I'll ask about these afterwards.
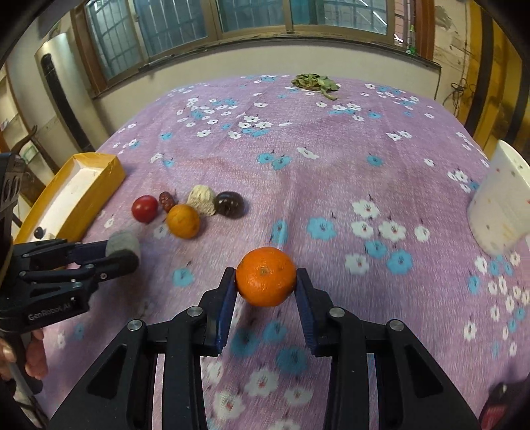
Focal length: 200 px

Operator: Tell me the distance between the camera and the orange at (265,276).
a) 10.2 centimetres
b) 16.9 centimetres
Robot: a) 10.2 centimetres
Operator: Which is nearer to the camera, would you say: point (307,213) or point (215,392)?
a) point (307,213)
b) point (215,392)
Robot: b) point (215,392)
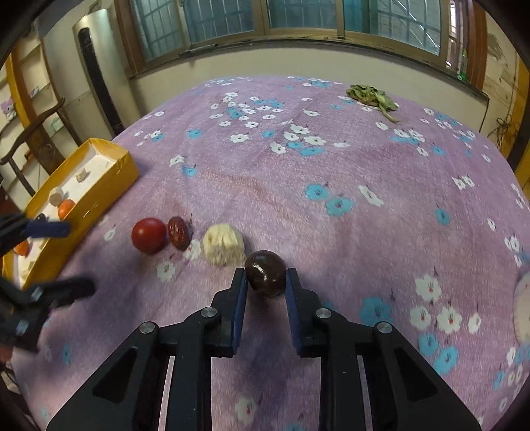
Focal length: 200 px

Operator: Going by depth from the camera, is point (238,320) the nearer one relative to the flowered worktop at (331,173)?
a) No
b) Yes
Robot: b) Yes
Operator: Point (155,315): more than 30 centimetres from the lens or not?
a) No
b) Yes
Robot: a) No
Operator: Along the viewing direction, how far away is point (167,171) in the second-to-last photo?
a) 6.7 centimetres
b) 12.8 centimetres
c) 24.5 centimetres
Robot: c) 24.5 centimetres
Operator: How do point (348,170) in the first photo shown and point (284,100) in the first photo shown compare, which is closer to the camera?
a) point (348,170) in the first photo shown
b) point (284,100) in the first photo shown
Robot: a) point (348,170) in the first photo shown
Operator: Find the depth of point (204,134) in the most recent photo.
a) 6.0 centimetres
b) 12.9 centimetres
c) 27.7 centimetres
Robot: c) 27.7 centimetres
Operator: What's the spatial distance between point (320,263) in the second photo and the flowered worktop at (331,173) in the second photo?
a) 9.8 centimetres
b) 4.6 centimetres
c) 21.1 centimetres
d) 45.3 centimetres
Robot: a) 9.8 centimetres
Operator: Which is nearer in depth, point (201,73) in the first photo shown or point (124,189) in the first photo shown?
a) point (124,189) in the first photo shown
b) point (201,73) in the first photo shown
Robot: a) point (124,189) in the first photo shown
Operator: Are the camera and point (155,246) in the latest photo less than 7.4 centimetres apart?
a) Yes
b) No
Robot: b) No
